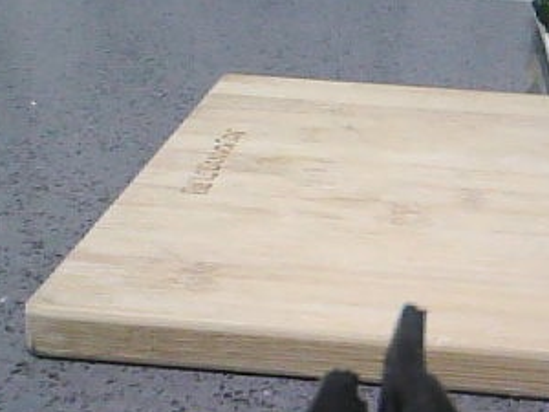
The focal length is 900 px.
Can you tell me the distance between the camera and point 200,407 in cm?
24.7

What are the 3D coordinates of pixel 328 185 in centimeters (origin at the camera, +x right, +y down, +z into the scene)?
(2.1, -0.8, 34.5)

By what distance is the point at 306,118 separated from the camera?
41.5 centimetres

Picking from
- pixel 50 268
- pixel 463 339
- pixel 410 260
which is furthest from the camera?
pixel 50 268

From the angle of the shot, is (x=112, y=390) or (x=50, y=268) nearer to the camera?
(x=112, y=390)

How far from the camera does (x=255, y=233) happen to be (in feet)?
1.01

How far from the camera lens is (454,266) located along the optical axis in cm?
28.5

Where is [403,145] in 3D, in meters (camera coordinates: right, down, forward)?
(0.055, -0.026, 0.384)

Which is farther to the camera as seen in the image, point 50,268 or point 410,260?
point 50,268

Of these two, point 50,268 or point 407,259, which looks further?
point 50,268

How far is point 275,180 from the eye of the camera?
34.9 cm

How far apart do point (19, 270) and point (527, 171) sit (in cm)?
19.6

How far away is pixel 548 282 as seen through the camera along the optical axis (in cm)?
27.4

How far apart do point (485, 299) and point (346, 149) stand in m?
0.13

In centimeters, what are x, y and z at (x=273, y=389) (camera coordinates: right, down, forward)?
(0.0, 5.2, 25.3)

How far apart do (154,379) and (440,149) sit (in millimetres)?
175

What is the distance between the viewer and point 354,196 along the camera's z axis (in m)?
0.33

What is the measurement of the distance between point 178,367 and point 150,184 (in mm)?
101

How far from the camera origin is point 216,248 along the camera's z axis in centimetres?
29.9

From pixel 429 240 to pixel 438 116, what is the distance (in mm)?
131

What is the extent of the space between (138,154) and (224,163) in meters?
0.07

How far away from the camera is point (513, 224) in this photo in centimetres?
31.2

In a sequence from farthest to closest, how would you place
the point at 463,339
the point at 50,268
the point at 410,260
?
1. the point at 50,268
2. the point at 410,260
3. the point at 463,339
